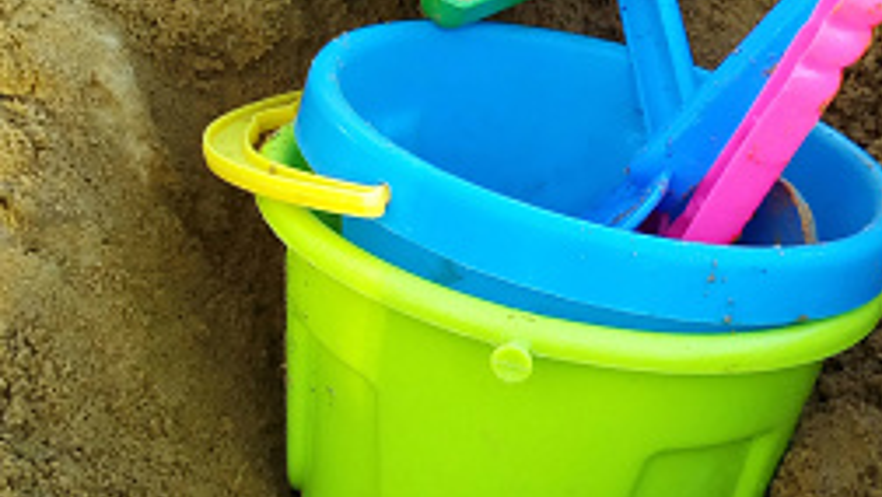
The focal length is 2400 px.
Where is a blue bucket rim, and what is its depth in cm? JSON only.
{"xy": [572, 239], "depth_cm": 61.2}
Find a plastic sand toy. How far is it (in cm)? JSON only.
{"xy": [519, 477], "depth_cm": 64.1}
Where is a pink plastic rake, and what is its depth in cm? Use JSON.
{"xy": [838, 29], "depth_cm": 61.4}
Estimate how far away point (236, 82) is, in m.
0.739
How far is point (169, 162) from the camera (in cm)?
70.7
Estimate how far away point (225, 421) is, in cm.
70.0
